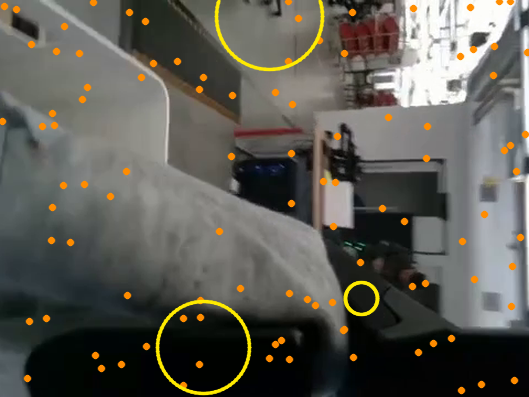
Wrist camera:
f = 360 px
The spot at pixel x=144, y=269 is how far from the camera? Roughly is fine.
6cm.
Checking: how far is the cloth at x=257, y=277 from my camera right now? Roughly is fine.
6cm.
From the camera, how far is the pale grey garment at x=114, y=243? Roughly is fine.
6cm.
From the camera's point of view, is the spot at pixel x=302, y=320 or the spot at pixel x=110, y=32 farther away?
The spot at pixel x=110, y=32.
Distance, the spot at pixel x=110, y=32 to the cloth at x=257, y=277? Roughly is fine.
183cm.
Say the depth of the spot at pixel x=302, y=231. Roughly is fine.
7cm.
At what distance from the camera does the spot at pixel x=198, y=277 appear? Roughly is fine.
6cm.
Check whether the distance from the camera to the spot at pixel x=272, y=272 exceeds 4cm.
Yes.
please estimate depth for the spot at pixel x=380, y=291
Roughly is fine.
7cm.
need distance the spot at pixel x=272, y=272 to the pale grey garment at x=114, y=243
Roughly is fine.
3cm.
